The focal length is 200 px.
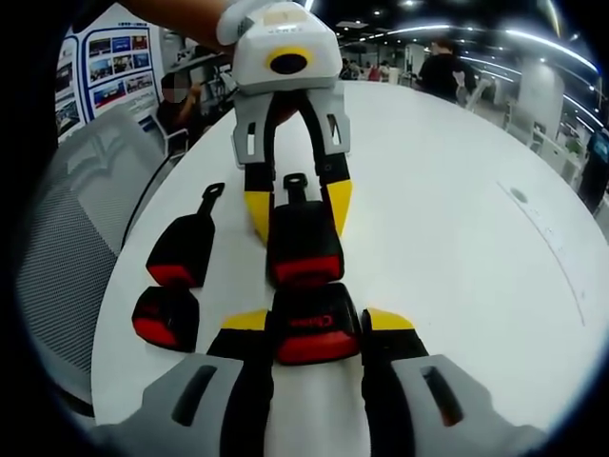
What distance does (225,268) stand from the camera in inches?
6.27

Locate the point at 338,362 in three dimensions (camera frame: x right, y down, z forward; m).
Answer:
(0.017, 0.082, 0.101)

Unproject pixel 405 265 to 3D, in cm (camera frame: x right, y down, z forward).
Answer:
(7.7, 3.1, 14.8)

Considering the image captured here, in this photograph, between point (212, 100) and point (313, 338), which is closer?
point (313, 338)

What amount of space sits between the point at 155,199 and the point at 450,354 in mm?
399

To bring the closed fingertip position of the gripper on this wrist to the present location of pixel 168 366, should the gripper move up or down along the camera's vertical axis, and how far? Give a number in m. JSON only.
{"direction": "down", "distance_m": 0.041}

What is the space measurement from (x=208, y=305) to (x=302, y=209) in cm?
10.5

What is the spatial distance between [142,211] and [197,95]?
6.218 feet

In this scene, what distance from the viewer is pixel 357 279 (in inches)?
5.71

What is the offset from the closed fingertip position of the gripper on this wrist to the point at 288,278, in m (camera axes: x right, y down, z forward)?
(-0.018, -0.029, 0.000)

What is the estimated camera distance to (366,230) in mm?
176

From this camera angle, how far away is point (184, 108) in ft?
4.270

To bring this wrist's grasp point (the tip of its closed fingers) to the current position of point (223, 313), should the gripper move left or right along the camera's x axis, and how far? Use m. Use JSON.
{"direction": "left", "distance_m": 0.069}

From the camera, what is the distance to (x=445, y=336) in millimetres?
103

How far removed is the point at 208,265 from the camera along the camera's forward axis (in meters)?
0.161

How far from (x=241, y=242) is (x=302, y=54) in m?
0.160

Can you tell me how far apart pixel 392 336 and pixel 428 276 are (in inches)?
3.38

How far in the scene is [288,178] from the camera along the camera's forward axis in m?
0.227

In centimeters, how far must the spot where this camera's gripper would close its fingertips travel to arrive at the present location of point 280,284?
3.4

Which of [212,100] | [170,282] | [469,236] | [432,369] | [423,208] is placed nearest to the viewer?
[432,369]

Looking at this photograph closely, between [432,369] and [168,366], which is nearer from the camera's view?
[432,369]

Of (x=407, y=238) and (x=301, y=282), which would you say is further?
(x=407, y=238)

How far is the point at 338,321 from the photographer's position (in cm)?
10.1

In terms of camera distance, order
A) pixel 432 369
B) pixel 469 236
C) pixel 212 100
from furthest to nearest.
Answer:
pixel 212 100
pixel 469 236
pixel 432 369

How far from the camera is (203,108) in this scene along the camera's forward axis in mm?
1650

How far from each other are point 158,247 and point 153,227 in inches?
4.05

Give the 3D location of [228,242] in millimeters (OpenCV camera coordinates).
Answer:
(-77, 15, 179)
